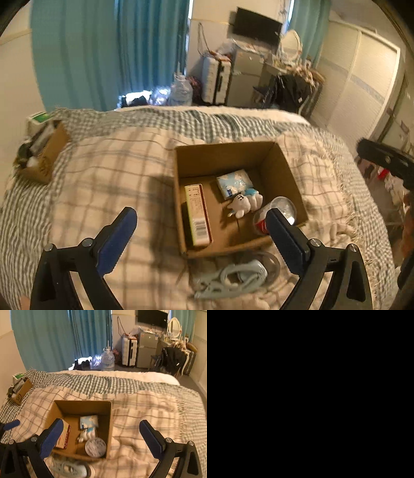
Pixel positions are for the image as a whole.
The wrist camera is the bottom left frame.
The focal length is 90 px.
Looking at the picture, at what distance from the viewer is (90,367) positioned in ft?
6.558

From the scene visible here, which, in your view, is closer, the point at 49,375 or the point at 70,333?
the point at 49,375

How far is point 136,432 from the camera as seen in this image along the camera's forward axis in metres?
0.311

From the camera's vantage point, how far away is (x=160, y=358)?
111.9cm

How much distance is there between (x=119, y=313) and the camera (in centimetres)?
148.4

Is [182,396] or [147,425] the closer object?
[147,425]

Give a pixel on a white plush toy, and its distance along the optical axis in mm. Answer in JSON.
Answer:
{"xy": [86, 433], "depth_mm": 316}

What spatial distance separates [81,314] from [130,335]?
119.3cm

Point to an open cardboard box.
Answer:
(109,412)

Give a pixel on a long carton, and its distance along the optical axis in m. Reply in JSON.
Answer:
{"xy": [64, 435], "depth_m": 0.312}

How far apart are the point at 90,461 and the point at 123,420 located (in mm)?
206

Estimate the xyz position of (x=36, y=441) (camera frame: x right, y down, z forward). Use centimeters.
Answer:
(-5.8, 4.2, 5.9)

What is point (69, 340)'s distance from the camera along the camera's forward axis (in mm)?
1727

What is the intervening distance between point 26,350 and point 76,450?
112.6 cm

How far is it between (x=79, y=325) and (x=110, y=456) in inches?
93.36

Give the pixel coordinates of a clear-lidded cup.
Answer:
(96, 445)

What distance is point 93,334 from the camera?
1.894 meters

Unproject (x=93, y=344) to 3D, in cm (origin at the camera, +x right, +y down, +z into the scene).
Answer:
(-23.9, -120.6, 208.0)

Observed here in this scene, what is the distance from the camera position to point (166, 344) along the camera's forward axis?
145.0 cm

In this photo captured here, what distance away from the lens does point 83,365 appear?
6.944 ft

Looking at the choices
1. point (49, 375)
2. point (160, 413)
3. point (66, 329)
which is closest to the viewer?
point (160, 413)

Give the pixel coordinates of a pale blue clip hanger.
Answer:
[69,469]

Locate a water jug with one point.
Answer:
(107, 359)
